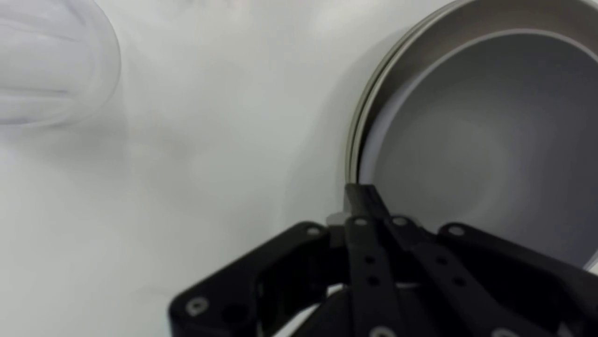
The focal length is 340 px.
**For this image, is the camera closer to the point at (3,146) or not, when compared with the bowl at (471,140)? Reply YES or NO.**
YES

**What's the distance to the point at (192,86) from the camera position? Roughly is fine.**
238 millimetres, roughly.

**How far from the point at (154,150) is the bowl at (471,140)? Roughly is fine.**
The distance is about 246 millimetres.

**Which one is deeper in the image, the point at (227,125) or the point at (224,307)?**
I'd go with the point at (227,125).

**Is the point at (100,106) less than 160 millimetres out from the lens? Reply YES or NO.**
NO

